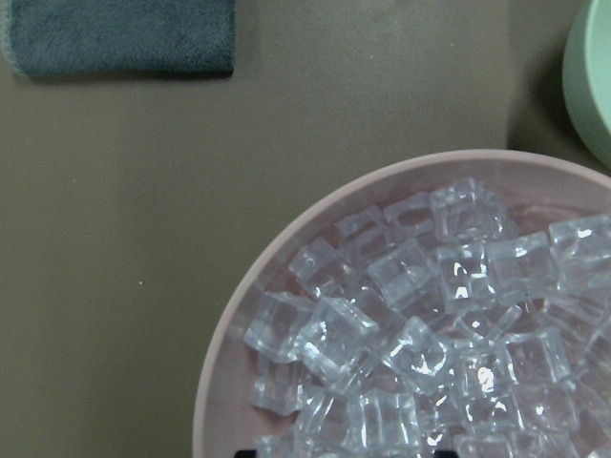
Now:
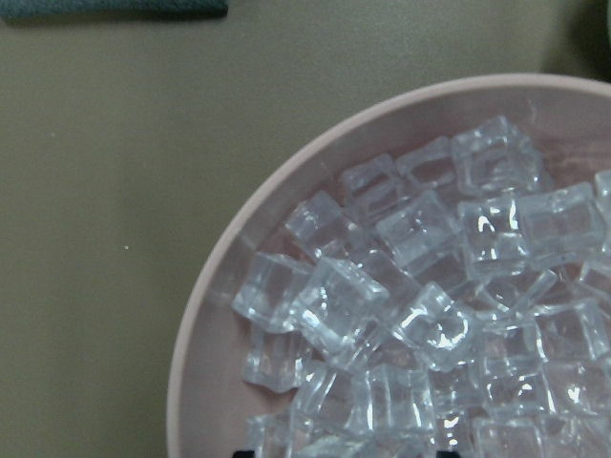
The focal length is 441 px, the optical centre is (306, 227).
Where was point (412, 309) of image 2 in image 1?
[400, 340]
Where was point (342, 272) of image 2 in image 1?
[338, 309]
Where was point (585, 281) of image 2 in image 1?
[548, 312]
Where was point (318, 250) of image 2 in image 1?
[317, 289]
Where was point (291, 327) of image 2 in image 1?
[295, 357]
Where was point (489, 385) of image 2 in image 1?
[467, 406]
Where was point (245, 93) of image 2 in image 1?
[249, 143]
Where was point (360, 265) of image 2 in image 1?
[353, 301]
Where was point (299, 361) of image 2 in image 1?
[300, 386]
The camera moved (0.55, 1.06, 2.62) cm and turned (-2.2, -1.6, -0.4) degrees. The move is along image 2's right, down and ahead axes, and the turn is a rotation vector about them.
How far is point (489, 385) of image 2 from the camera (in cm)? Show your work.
In image 1: (467, 406)
Lens distortion: small
Without the rotation = (467, 406) rotated by (2.2, 1.6, 0.4) degrees = (477, 389)
Shift in x = 477 - 489 = -12 px
Pixels from centre = 477 - 306 = 171 px
Depth = (focal length * move right - pixels from centre * move ahead) / shift = (441 * 0.55 - 171 * 2.62) / (-12) = (242.55 - 448.02) / (-12) = -205.47 / (-12) = 17.1 cm
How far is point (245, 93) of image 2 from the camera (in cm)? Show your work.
In image 1: (249, 143)
Lens distortion: small
Without the rotation = (249, 143) rotated by (2.2, 1.6, 0.4) degrees = (262, 125)
Shift in y = 125 - 93 = 32 px
Pixels from centre = 125 - 227 = -102 px
Depth = (focal length * move down - pixels from centre * move ahead) / shift = (441 * 1.06 - (-102) * 2.62) / 32 = (467.46 - (-267.24)) / 32 = 734.7 / 32 = 23.0 cm
